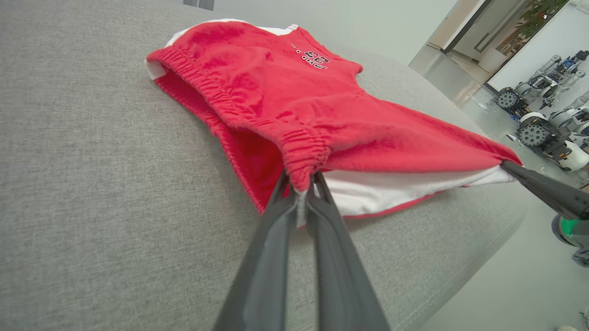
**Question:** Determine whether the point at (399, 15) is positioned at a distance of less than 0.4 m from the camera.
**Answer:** No.

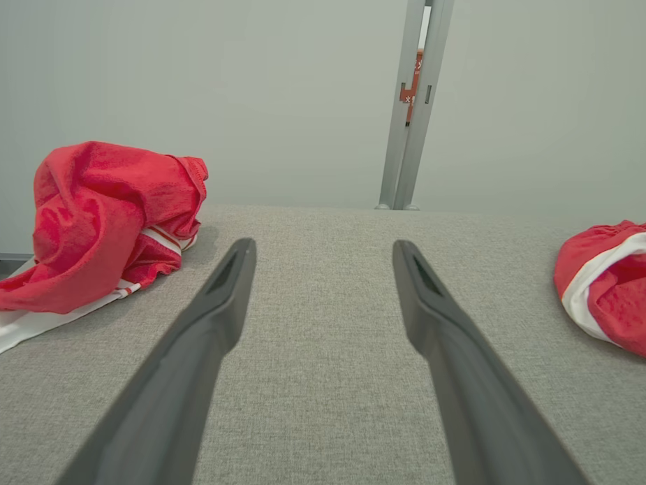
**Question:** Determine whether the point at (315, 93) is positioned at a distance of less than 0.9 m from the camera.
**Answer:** Yes.

